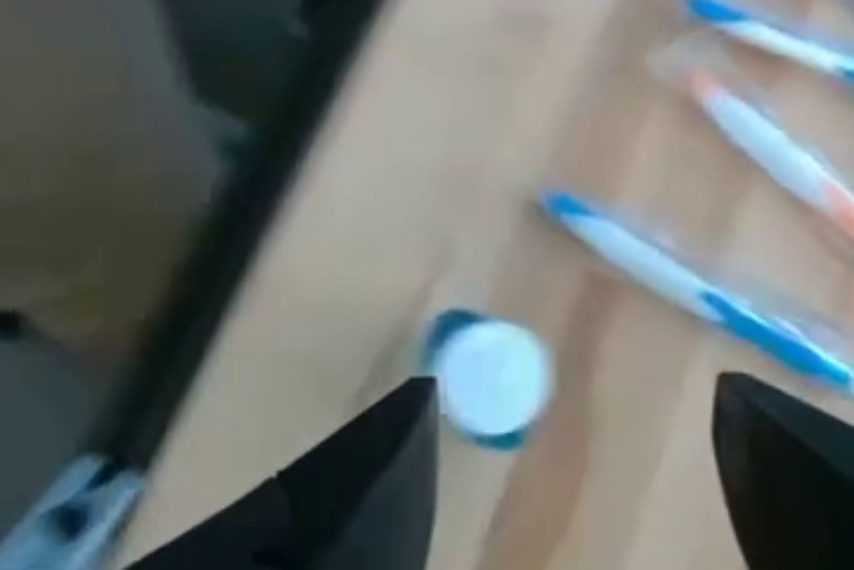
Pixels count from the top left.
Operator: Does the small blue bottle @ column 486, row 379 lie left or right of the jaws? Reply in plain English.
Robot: The small blue bottle @ column 486, row 379 lies to the gripper's left.
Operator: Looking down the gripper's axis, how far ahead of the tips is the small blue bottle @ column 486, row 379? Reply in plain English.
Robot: Along the tool axis, the small blue bottle @ column 486, row 379 sits beyond the tool tip by 0.039 m.
